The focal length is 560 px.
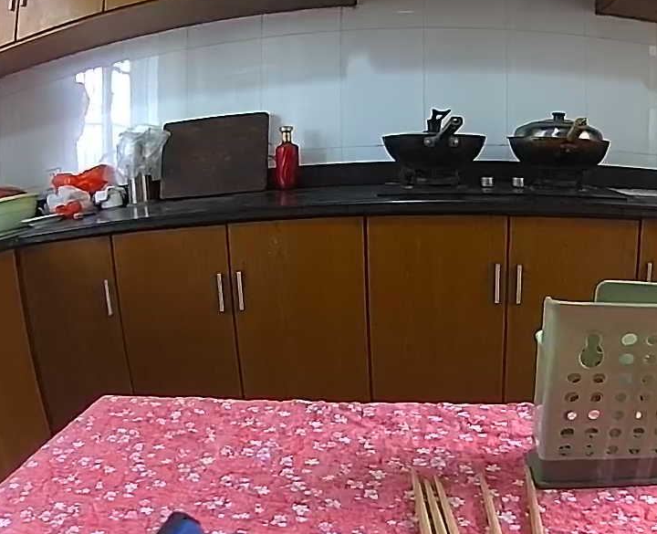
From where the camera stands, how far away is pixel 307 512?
361 mm

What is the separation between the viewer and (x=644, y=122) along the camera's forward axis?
5.994 ft

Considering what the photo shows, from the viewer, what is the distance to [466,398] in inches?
60.14

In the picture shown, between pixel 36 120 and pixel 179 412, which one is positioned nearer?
pixel 179 412

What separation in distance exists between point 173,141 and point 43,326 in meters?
0.811

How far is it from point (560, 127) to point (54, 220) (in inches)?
68.77

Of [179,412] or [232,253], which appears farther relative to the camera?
[232,253]

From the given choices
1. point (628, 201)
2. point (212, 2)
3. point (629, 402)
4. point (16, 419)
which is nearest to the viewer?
point (629, 402)

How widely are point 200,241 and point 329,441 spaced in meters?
1.170

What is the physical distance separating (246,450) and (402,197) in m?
1.154

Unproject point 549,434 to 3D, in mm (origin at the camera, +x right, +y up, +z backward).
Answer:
(153, -116, -356)

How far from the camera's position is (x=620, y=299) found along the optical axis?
1.240 ft

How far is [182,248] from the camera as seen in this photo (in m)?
1.563

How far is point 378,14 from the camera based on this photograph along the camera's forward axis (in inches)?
75.82

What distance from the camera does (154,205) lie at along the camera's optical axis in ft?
6.138

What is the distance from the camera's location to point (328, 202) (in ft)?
5.055

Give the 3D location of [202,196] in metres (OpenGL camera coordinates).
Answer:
(-0.471, 0.267, -2.041)
